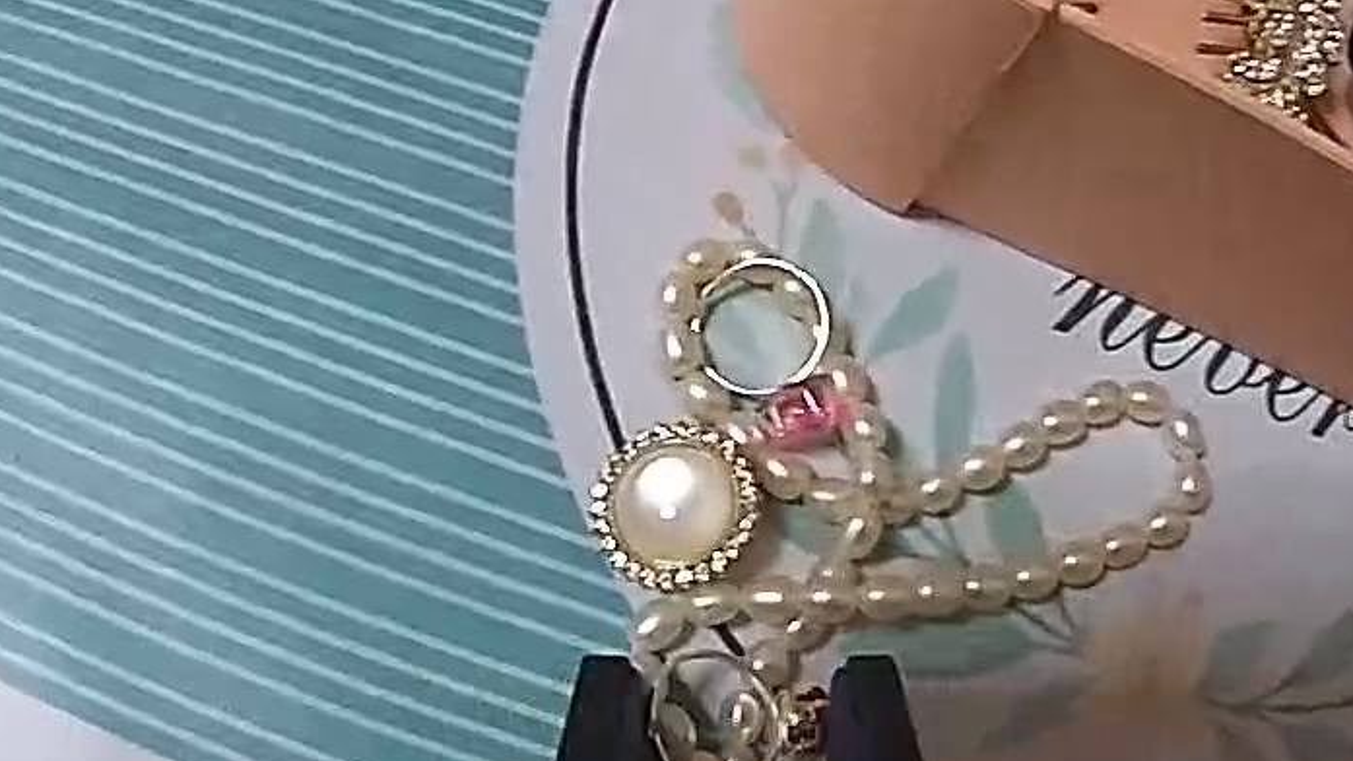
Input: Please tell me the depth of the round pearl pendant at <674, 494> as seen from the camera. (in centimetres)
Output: around 13.8 cm
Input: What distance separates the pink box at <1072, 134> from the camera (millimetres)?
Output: around 126 mm
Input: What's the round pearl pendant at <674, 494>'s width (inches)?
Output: around 0.8 in
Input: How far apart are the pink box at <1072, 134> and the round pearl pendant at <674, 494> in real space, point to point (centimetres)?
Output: around 6.1 cm
